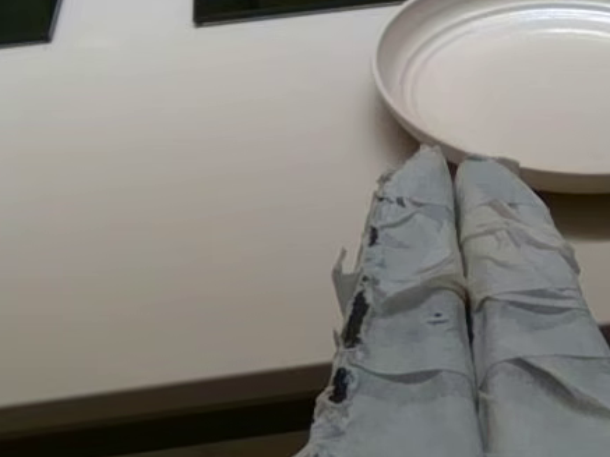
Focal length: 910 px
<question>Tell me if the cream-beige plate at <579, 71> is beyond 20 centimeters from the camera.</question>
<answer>Yes.</answer>
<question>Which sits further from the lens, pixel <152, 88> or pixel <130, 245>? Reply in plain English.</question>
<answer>Pixel <152, 88> sits farther back.</answer>
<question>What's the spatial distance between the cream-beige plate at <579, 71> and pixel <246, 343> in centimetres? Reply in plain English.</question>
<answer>I'd say 23.2 centimeters.</answer>
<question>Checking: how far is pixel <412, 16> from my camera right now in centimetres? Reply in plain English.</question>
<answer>I'd estimate 47.8 centimeters.</answer>
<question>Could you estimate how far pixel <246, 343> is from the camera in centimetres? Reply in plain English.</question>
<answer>34.4 centimeters from the camera.</answer>
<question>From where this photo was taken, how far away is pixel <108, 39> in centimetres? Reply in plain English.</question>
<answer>Around 53.9 centimeters.</answer>
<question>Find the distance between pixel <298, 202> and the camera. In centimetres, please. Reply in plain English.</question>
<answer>I'd say 40.6 centimeters.</answer>
